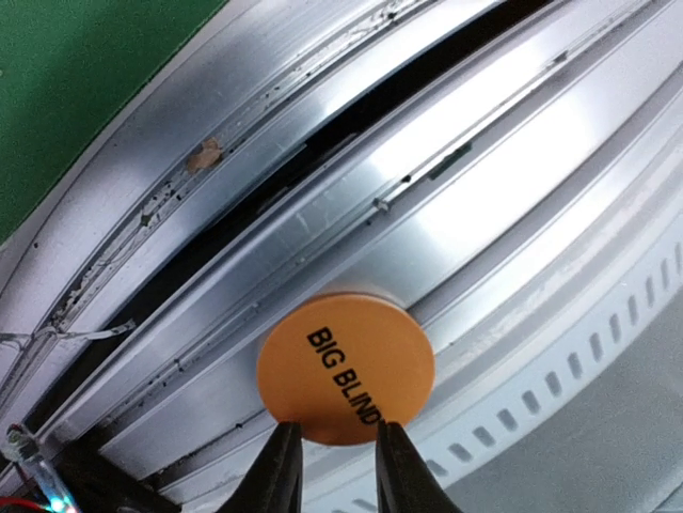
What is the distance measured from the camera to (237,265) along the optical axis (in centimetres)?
8.7

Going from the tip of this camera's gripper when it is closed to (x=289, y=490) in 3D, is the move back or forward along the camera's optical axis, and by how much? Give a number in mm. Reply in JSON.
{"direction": "back", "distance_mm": 21}

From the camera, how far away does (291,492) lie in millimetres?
77

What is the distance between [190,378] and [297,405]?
0.107ft

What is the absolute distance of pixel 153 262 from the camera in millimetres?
101

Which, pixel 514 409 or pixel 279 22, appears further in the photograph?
pixel 514 409

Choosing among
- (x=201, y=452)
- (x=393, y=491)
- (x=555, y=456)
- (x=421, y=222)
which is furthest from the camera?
(x=555, y=456)

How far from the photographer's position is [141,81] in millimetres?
66

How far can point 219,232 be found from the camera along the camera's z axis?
103mm

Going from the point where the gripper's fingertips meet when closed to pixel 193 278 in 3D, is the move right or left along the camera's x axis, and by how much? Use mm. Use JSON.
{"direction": "left", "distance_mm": 40}

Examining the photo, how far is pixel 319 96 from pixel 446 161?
3.8 centimetres

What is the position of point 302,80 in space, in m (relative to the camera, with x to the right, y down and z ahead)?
(-0.010, -0.046, 0.090)

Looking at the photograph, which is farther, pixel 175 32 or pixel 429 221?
pixel 429 221

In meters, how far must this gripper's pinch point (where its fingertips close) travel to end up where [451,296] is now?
0.050

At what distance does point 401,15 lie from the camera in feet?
0.285

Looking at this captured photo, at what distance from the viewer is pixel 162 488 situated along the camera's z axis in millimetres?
114

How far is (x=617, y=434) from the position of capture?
141mm

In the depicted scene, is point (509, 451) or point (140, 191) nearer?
point (140, 191)

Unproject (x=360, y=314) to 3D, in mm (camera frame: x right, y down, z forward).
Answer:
(5, 15, 88)

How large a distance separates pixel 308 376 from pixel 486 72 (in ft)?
0.294

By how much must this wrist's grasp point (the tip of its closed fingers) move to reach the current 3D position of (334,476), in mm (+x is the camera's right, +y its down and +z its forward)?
(-2, 29, 20)

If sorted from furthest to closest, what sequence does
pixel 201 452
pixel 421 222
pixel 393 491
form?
pixel 201 452 → pixel 421 222 → pixel 393 491

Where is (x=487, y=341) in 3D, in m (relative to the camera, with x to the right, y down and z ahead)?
(0.045, 0.027, 0.101)

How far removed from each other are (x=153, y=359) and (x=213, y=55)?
0.086 m

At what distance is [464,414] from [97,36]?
15.2cm

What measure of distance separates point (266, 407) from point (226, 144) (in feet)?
0.239

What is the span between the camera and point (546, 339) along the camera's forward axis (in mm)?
105
